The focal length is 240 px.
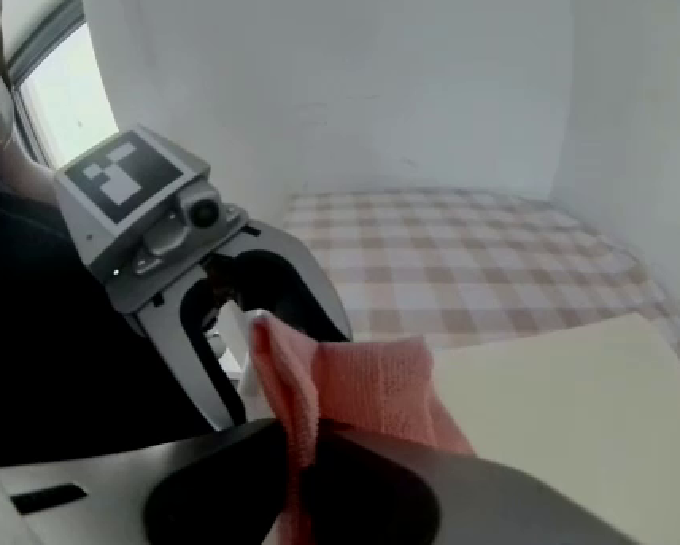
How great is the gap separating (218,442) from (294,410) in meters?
0.036

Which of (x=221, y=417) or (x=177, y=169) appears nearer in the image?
(x=221, y=417)

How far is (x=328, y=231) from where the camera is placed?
0.385m

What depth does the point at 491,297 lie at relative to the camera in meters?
0.258

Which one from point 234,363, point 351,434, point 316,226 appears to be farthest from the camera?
point 234,363

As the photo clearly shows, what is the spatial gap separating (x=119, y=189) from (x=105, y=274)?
0.154 feet

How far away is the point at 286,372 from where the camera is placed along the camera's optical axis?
0.319 ft

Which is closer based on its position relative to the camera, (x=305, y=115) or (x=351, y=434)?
(x=351, y=434)

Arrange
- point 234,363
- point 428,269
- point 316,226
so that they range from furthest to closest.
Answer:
point 234,363 > point 316,226 > point 428,269

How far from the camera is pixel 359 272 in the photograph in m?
0.296

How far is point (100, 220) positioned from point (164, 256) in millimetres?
39

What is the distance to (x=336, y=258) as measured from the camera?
1.055 ft

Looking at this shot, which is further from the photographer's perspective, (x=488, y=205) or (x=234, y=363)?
(x=234, y=363)

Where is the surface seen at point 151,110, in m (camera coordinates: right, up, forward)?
(-0.420, 0.402, 0.407)

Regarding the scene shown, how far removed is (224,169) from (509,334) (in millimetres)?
622

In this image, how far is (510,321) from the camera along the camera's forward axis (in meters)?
0.229

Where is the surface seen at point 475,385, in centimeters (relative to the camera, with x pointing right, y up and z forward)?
(7.8, -6.0, 12.0)

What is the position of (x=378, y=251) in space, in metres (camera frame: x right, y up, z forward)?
(0.054, 0.029, 0.333)

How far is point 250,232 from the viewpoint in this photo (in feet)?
0.513

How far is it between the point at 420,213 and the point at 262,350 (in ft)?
1.307

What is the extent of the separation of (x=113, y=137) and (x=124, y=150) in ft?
0.057

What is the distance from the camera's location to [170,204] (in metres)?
0.111

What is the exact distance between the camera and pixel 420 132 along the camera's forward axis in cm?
49.7
